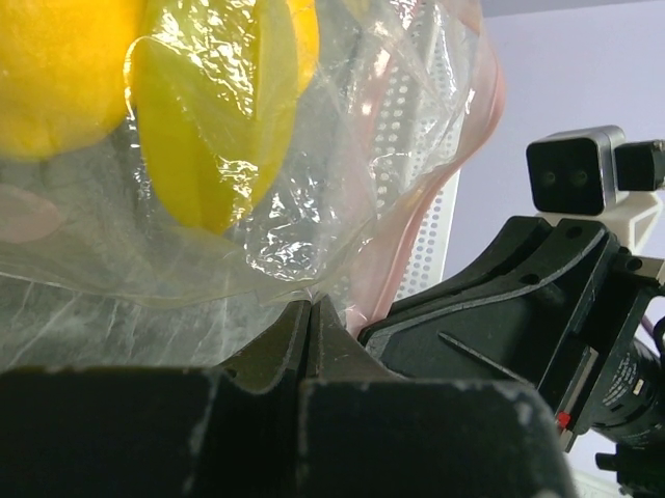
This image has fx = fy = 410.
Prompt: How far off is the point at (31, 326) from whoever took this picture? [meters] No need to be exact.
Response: Around 0.16 meters.

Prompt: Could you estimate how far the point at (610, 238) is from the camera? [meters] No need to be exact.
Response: Close to 0.17 meters.

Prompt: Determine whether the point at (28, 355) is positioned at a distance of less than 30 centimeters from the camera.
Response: Yes

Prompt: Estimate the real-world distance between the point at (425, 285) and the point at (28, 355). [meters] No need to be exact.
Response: Looks like 0.43 meters.

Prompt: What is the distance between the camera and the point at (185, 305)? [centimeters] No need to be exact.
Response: About 24 centimeters.

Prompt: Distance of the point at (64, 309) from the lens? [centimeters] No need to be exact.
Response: It's about 17 centimeters away.

